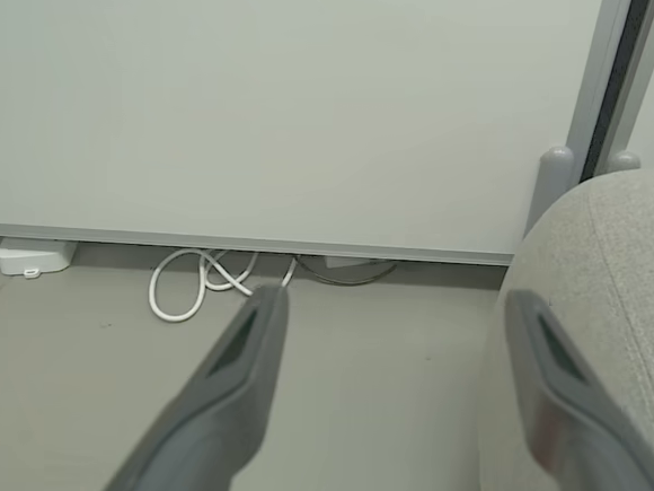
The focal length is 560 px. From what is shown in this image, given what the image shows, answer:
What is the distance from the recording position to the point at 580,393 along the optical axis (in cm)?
7.4

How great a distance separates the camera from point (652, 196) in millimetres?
336

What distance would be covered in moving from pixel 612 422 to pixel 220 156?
68.3cm

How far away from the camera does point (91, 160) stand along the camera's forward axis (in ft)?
2.44

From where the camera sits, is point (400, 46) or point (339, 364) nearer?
point (400, 46)

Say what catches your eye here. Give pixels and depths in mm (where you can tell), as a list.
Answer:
- coiled white cable (201, 280)
- white plug box (34, 255): 851 mm
- pale partition panel (192, 43): 640 mm

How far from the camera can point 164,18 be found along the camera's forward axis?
2.064 ft

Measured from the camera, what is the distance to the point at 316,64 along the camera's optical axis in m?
0.63

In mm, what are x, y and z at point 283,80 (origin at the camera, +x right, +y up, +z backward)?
(-48, 186, -648)

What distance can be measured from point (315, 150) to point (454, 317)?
0.30 meters

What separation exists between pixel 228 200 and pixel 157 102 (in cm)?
14.5

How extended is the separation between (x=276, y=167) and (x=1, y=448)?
0.43m

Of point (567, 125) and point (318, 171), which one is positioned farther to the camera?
point (318, 171)

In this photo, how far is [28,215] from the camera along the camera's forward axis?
0.81m

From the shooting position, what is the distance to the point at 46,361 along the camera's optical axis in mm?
714

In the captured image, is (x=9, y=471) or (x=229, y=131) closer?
(x=9, y=471)

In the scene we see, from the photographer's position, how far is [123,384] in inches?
26.72

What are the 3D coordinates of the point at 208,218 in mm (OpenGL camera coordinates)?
(-159, 35, -773)
